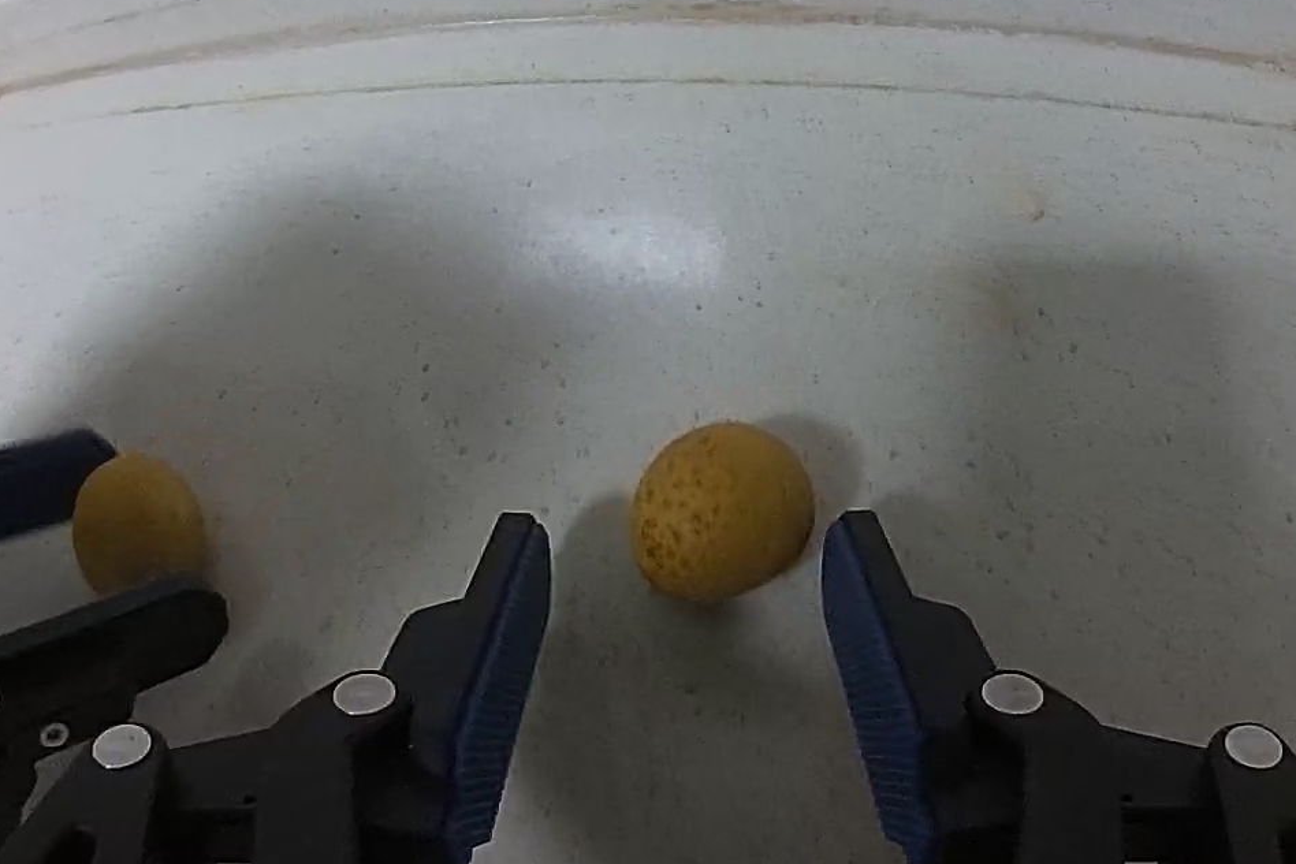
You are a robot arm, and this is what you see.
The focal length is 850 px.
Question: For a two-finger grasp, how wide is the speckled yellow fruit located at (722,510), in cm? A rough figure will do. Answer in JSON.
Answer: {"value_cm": 3}

